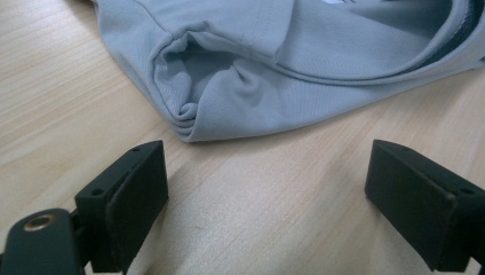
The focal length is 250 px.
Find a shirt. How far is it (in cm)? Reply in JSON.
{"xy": [240, 97], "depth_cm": 11.2}
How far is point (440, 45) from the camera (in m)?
0.113
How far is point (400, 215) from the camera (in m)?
0.071
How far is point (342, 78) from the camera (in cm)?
12.3
